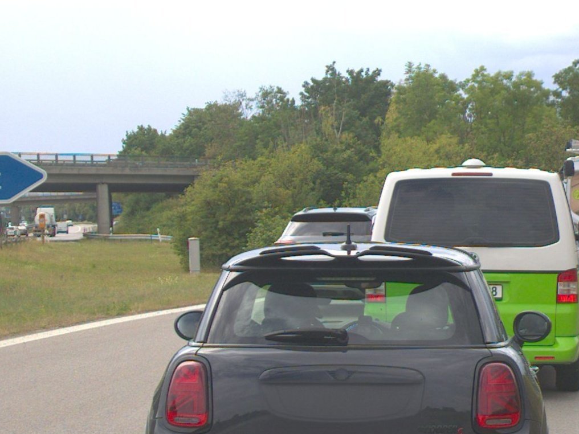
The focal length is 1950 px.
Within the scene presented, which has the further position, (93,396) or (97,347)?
(97,347)

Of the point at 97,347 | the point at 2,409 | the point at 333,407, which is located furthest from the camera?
the point at 97,347

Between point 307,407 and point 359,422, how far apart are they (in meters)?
0.22

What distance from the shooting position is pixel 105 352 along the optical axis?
21122mm

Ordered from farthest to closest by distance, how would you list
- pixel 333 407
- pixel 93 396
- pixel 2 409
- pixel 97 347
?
pixel 97 347, pixel 93 396, pixel 2 409, pixel 333 407

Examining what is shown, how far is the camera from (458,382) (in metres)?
7.91

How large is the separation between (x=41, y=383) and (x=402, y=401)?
33.0 feet

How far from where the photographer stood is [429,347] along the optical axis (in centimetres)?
788

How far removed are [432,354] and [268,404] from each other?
0.72 metres

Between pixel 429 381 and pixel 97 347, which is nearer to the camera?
pixel 429 381

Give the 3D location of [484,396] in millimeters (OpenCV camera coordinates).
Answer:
(788, 721, 7870)

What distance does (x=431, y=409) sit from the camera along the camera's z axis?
789cm

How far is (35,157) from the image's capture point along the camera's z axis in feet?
122

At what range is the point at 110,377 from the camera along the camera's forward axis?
1832 centimetres

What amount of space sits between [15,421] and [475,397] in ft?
23.7

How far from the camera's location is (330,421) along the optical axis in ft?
25.5

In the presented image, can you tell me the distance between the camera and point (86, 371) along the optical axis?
19.1 m

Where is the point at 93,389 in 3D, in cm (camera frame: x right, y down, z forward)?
(-172, 150, 1712)

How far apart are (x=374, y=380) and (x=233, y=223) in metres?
62.0

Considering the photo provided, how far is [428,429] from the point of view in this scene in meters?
7.80

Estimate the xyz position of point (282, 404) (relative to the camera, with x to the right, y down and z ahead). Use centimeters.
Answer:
(-3, 75, 784)

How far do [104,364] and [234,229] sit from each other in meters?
49.7

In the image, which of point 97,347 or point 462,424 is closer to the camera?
point 462,424
